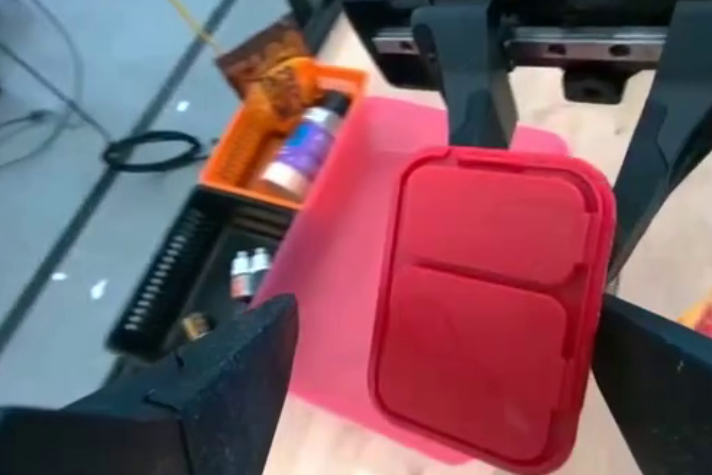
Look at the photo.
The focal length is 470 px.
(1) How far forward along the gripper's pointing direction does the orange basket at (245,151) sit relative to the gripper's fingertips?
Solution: 35.9 centimeters.
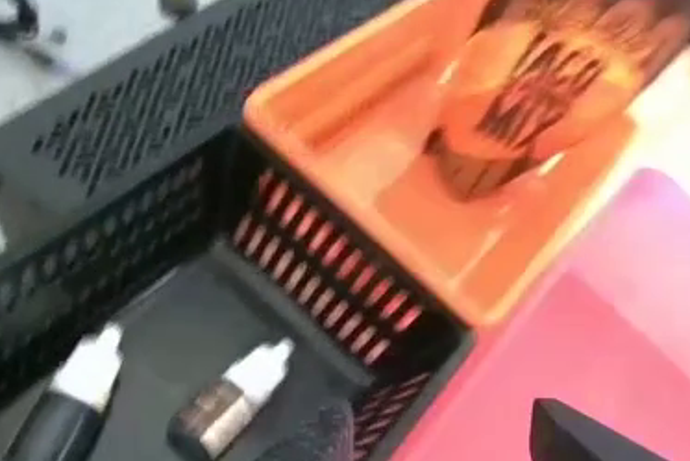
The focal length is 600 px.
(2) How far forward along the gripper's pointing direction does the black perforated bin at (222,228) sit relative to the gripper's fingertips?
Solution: 12.7 centimeters.
